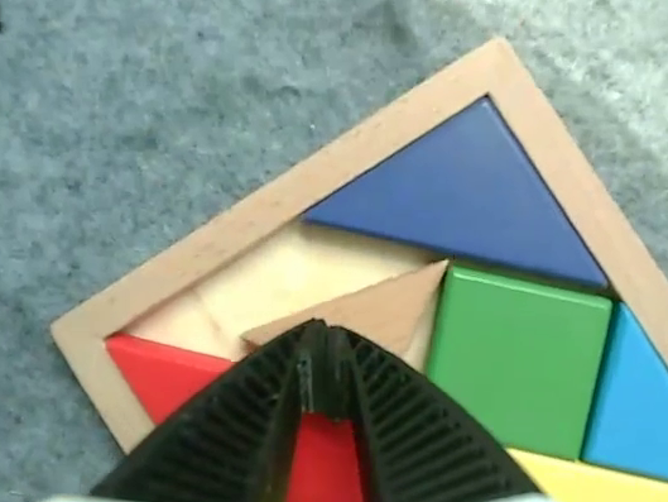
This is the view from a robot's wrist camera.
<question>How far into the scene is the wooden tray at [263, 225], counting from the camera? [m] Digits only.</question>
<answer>0.127</answer>
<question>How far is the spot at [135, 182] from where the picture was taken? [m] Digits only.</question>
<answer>0.138</answer>
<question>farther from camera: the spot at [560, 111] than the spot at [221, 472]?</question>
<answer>Yes.</answer>
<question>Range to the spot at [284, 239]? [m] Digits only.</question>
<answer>0.132</answer>
